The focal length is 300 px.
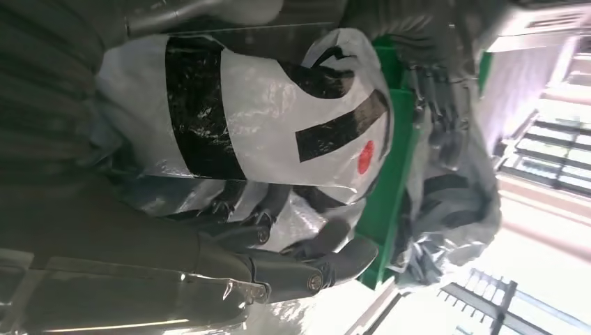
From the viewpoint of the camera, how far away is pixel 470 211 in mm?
311
